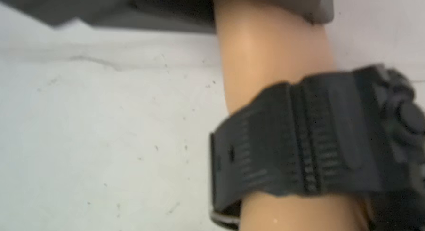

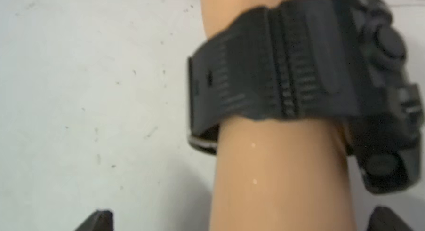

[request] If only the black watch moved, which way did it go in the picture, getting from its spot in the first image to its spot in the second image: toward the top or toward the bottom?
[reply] toward the top
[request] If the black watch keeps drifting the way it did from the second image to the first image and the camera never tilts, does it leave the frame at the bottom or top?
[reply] bottom
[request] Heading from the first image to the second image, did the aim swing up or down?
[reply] down
